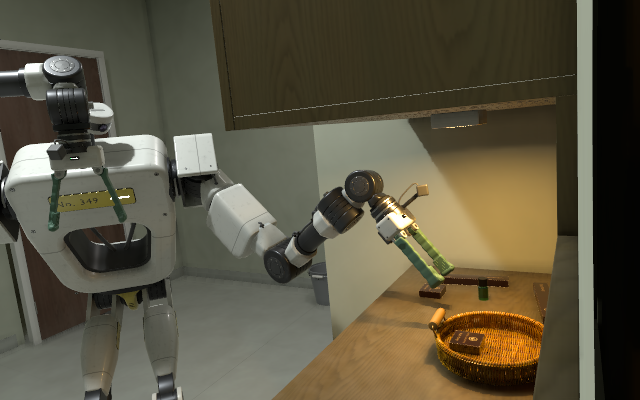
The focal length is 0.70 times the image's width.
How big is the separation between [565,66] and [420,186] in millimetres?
541

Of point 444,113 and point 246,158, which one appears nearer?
point 444,113

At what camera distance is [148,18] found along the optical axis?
4.077 meters

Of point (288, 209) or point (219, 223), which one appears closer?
point (219, 223)

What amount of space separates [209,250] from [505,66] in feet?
13.162

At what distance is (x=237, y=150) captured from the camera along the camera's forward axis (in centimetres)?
384.6

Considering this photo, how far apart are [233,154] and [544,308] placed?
10.619 ft

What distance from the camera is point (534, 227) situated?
1.181 meters

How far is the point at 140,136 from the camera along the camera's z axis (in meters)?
1.310

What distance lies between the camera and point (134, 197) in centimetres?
126.3

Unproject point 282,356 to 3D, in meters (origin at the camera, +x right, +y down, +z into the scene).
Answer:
(-0.219, 0.912, 2.629)

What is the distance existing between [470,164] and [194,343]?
231.1 cm

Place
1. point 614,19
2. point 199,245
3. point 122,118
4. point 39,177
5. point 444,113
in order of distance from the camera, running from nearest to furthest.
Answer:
point 444,113, point 39,177, point 614,19, point 122,118, point 199,245

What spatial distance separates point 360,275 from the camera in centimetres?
146.2

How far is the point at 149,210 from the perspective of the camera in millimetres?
1310

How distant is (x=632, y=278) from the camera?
0.955 metres

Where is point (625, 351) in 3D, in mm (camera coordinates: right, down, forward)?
(749, 372, 1106)

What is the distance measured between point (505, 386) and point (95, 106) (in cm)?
114.3

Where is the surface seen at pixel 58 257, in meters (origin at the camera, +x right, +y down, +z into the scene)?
(-0.773, 0.170, 1.333)

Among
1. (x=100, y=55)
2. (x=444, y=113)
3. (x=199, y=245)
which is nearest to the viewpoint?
(x=444, y=113)

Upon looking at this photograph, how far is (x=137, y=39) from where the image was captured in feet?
13.070

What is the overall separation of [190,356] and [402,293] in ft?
6.590

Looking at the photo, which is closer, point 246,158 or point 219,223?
point 219,223
